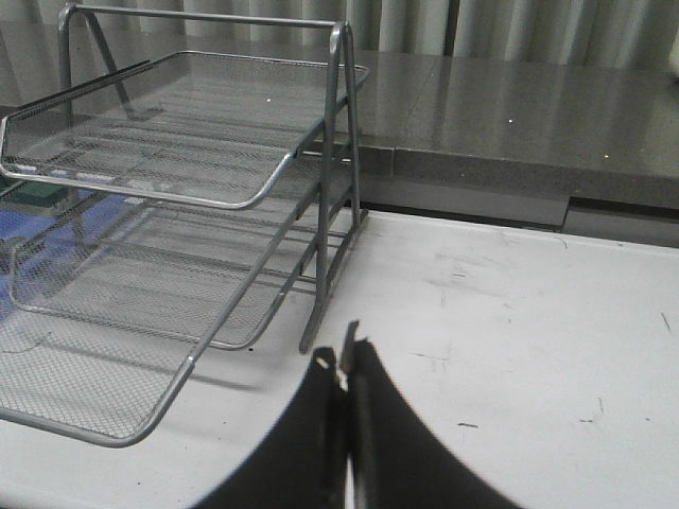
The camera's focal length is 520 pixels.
Question: Of pixel [310, 483] and pixel [156, 116], which has the smaller depth? Reply in plain English.
Answer: Of pixel [310, 483] and pixel [156, 116], the lower depth value goes to pixel [310, 483].

Question: how far away is pixel [608, 317] from the camera in this shot
Reply in plain English.
Answer: The distance between the camera and pixel [608, 317] comes out to 538 millimetres.

Question: distance camera pixel [423, 368]
Reply in plain English.
Answer: The distance between the camera and pixel [423, 368] comes out to 469 millimetres.

Question: Give me the depth of pixel [542, 228]. Reply in plain English.
Answer: The camera sees pixel [542, 228] at a depth of 691 millimetres.

Question: What's the as-the-crow-flies distance from pixel [233, 249] to pixel [542, 228]? Reply in plain English.
Answer: Going straight from pixel [233, 249] to pixel [542, 228] covers 401 millimetres.

Question: How far is pixel [609, 271] located from pixel [156, 116]? Reply in plain English.
Answer: From pixel [609, 271] to pixel [156, 116] it is 539 millimetres.

Question: Estimate the distance that separates pixel [608, 317] and pixel [423, 368]. Reply in plain English.
Answer: The real-world distance between pixel [608, 317] and pixel [423, 368] is approximately 214 millimetres.

